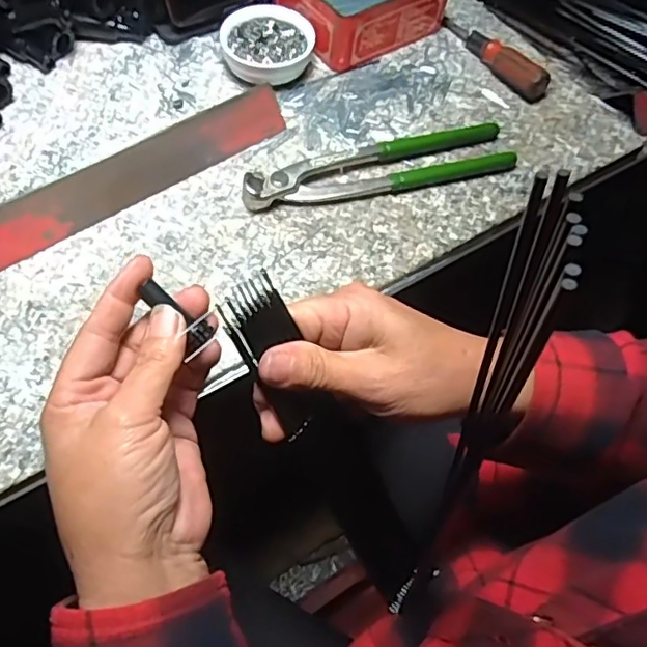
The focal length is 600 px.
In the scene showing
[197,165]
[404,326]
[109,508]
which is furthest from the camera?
[197,165]

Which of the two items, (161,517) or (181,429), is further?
(181,429)

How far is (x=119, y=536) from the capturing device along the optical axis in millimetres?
216

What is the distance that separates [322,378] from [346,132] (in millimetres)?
247

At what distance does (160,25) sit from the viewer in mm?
484

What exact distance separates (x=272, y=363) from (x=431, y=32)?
1.274 ft

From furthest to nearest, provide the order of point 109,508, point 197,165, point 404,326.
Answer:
point 197,165 > point 404,326 > point 109,508

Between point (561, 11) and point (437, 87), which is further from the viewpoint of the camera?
point (561, 11)

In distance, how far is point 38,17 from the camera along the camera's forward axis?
44.0 centimetres

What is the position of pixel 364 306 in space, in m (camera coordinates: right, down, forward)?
(0.019, -0.008, 0.284)

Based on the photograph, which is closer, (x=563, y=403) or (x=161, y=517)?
(x=161, y=517)

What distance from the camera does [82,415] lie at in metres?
0.244

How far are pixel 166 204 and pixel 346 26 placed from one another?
0.650ft

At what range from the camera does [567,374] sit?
1.025 feet

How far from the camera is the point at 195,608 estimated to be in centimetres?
23.0

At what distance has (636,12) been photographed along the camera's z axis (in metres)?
0.527

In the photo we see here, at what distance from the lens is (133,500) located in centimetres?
21.8

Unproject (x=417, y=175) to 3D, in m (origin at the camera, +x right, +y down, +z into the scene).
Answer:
(0.066, -0.105, 0.432)

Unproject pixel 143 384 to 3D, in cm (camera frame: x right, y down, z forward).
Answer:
(-7.4, 2.5, 24.0)

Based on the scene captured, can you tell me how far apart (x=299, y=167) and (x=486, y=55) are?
21.0 centimetres

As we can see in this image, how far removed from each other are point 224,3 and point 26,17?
15.5 cm

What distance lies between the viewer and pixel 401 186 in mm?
430

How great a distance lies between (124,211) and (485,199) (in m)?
0.255
